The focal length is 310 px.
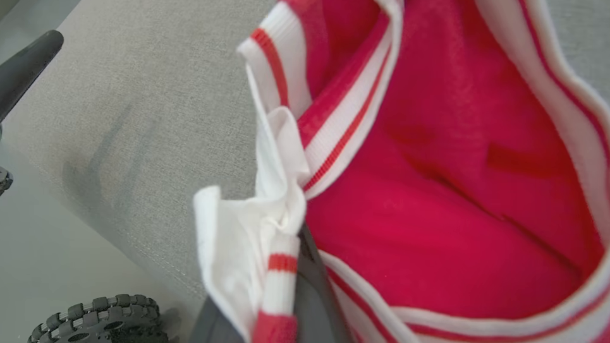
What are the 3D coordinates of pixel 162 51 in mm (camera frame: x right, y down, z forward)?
(-148, -125, 314)

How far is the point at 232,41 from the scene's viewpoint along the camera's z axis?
28.1cm

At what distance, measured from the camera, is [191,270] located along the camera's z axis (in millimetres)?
202

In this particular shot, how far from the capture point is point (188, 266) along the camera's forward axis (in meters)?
0.21

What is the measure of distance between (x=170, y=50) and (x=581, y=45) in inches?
12.60

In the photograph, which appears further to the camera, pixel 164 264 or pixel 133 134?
pixel 133 134

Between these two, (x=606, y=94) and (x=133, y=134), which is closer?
(x=606, y=94)

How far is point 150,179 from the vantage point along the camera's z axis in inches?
9.91

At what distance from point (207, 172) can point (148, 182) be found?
63mm

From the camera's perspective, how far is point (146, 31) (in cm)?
34.4

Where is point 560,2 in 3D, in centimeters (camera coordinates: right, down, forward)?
(15.3, -10.1, 20.4)

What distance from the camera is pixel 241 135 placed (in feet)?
0.76

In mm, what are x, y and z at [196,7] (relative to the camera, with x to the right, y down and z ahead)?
(-117, -177, 333)

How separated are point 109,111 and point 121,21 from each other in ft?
0.51

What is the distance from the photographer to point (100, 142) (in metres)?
0.29

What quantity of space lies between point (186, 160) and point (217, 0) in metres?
0.19

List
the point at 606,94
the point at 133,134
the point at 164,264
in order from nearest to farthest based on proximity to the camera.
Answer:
the point at 606,94, the point at 164,264, the point at 133,134

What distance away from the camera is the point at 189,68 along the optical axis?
28.7 centimetres

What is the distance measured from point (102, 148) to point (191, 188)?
0.13 metres

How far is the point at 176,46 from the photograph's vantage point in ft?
1.02

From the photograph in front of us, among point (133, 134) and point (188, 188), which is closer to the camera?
point (188, 188)

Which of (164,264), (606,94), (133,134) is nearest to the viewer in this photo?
(606,94)

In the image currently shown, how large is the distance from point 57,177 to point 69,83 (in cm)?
13.8
